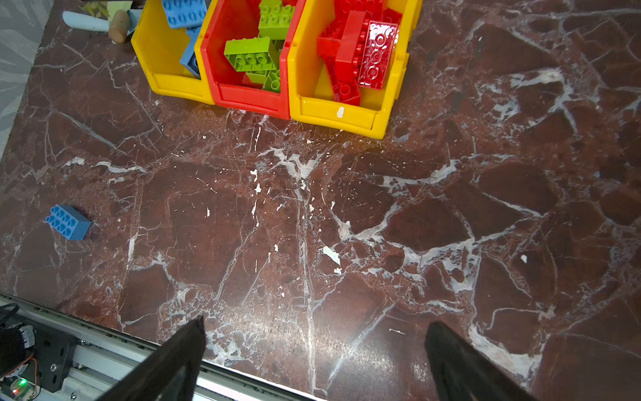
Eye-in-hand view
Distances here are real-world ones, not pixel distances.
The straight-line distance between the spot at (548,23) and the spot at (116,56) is 0.682 m.
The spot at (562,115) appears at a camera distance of 0.248 m.
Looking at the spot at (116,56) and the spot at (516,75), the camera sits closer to the spot at (516,75).
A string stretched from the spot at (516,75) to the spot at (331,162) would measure 0.237 m.
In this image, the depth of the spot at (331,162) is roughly 0.300 m.
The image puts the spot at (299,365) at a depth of 0.268 m.
